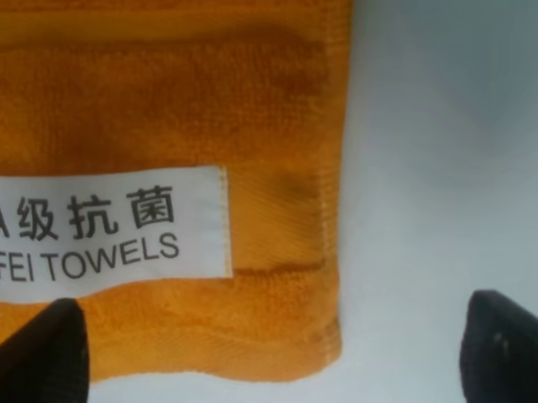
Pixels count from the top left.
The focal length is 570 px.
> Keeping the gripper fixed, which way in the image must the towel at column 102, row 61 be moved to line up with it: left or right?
Right.
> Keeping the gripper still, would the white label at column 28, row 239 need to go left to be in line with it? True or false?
False.
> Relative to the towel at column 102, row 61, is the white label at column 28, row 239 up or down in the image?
Down.
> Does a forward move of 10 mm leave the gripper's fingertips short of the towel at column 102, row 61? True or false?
True.
